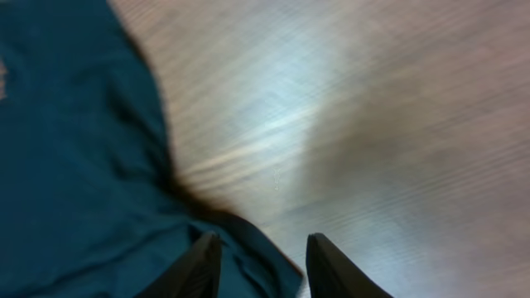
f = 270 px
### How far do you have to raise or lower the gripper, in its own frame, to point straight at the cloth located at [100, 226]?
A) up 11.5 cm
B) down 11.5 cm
B) down 11.5 cm

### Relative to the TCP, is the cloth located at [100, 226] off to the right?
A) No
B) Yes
A) No

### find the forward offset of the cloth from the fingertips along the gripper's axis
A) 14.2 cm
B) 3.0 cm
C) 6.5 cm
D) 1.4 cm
A) 14.2 cm

